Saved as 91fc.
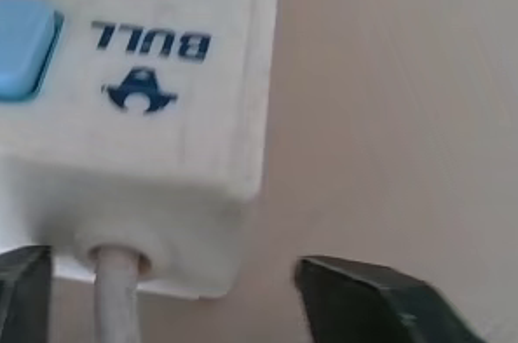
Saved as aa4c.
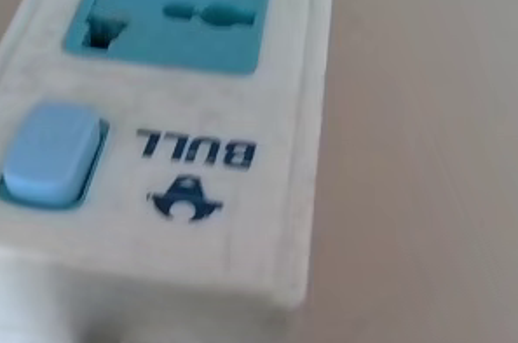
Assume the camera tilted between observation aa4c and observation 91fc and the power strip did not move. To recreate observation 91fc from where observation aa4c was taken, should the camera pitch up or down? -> Down
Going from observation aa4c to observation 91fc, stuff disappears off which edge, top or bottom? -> Top
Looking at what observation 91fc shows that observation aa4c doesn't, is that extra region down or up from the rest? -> Down
